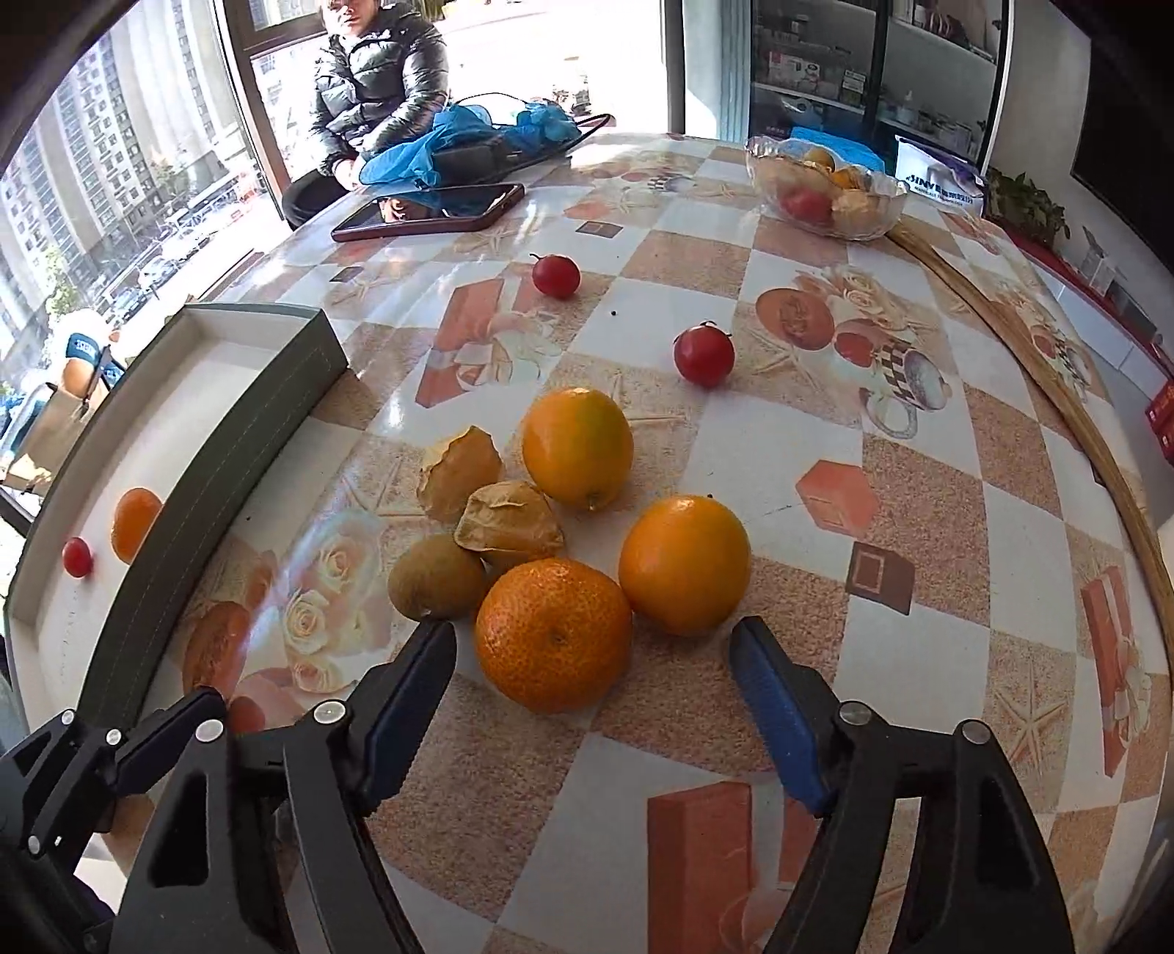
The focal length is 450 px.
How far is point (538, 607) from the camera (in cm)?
9.5
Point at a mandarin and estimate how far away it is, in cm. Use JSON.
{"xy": [555, 635], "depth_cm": 9.3}
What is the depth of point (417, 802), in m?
0.099
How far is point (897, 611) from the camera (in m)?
0.117
